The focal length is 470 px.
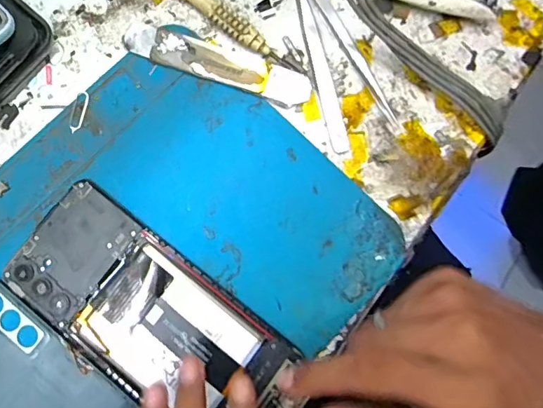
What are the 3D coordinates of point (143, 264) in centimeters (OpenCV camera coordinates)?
(-7.2, 3.3, 26.0)

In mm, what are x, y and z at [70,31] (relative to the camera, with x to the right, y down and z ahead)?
(-126, -108, 269)

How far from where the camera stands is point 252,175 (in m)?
0.28

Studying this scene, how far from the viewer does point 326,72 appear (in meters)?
0.29

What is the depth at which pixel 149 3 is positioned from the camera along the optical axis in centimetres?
28.0

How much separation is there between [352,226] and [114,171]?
0.462ft

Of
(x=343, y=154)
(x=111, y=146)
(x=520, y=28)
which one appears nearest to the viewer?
(x=111, y=146)

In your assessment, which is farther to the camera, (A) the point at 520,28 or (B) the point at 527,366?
(A) the point at 520,28

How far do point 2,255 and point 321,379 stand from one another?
17.7 cm

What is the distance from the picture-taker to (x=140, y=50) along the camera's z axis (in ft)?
0.89

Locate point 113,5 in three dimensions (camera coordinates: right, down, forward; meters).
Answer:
(-0.100, -0.127, 0.276)

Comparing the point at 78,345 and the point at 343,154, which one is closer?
the point at 78,345

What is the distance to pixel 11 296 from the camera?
0.813 feet

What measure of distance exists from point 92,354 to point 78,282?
3.9 centimetres

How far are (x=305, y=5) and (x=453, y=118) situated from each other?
0.11m

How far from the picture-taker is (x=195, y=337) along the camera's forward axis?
26.1 cm

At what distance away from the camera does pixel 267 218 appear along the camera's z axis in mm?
282

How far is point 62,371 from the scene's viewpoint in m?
0.25

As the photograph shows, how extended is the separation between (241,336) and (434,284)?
0.10 metres

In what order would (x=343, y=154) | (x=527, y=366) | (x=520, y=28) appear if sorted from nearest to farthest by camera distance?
1. (x=527, y=366)
2. (x=343, y=154)
3. (x=520, y=28)

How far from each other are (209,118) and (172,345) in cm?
12.9

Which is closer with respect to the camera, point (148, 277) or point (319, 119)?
point (148, 277)

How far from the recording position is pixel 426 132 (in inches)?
12.09
